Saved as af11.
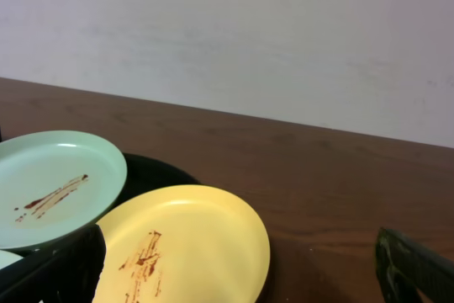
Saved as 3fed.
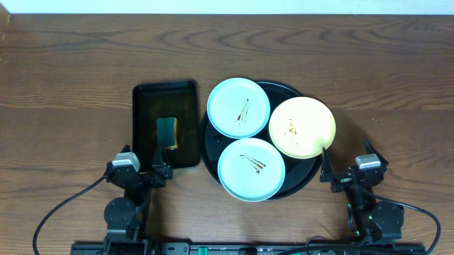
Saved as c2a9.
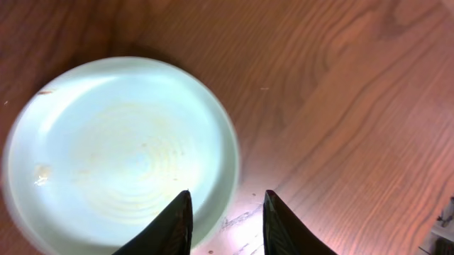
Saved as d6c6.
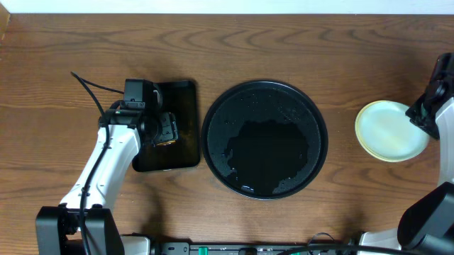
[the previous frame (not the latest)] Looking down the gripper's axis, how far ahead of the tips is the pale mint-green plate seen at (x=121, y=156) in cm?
Approx. 11.9 centimetres.
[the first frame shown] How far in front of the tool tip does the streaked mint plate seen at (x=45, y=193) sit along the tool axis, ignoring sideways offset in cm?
Approx. 19.7 centimetres.
